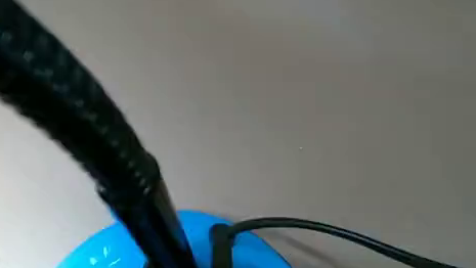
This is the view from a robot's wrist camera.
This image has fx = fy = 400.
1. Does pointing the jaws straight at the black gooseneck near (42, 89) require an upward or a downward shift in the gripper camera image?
up
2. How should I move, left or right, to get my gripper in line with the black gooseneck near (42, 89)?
left
